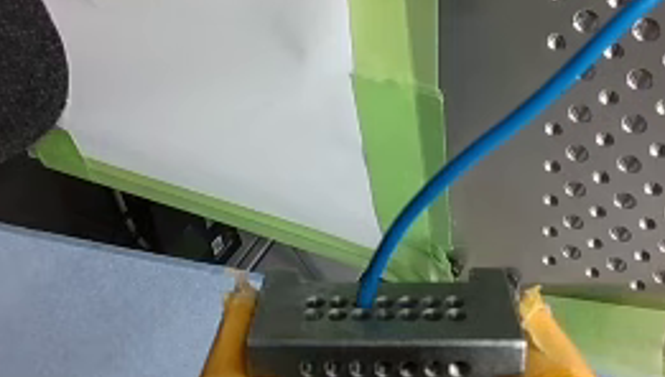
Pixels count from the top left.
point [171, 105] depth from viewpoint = 437 mm
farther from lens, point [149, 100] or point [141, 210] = point [141, 210]
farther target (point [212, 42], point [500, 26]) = point [212, 42]
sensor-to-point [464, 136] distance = 329 mm
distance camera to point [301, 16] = 332 mm
